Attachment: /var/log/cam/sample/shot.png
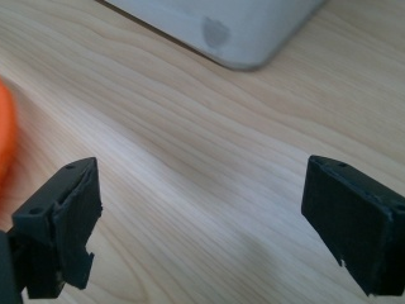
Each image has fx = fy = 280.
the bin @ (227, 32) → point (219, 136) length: 6.1cm
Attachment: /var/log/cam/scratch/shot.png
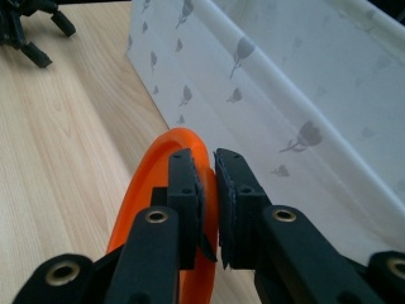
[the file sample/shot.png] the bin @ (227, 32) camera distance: 16.1cm
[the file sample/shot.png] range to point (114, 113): 16.0cm
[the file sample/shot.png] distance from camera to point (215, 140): 15.4cm
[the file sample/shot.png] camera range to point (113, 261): 12.0cm
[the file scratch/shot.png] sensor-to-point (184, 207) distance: 7.8cm
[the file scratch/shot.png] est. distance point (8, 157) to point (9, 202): 6.0cm
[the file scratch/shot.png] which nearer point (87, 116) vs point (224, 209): Point (224, 209)
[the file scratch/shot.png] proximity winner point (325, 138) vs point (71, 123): Point (325, 138)
